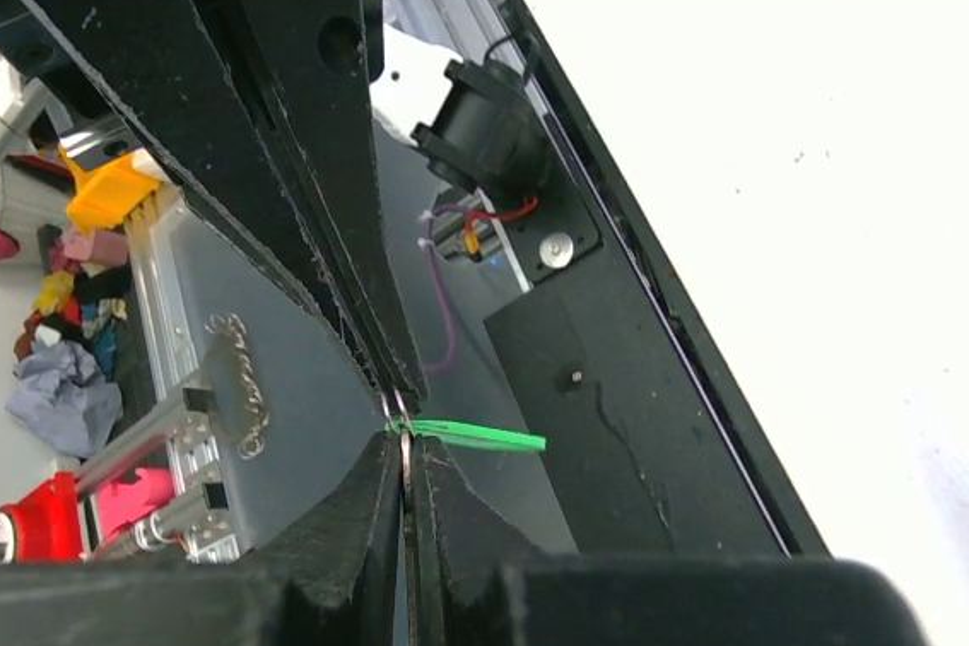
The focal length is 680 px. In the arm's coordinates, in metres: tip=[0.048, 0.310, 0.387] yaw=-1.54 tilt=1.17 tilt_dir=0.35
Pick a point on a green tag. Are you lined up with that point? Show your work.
Green tag: at (469, 436)
Spot straight below the gripper: (746, 479)
Offset right in the picture ≈ 0.002 m
Offset up in the picture ≈ 0.003 m
Picture right, in the arm's axes = (cos(yaw), sin(yaw)) = (cos(-1.54), sin(-1.54)) = (0.031, -1.000)
Picture up, in the arm's axes = (-sin(yaw), cos(yaw)) = (1.000, 0.031)
Move = offset right × picture right + offset up × picture up = 0.002 × (0.031, -1.000) + 0.003 × (1.000, 0.031) = (0.003, -0.002) m
Target = tip + move = (0.048, 0.310) + (0.003, -0.002) = (0.051, 0.308) m
Distance to move = √(0.003² + (-0.002)²) = 0.004 m
Lined up (within 0.02 m)? 0.004 < 0.02, so yes
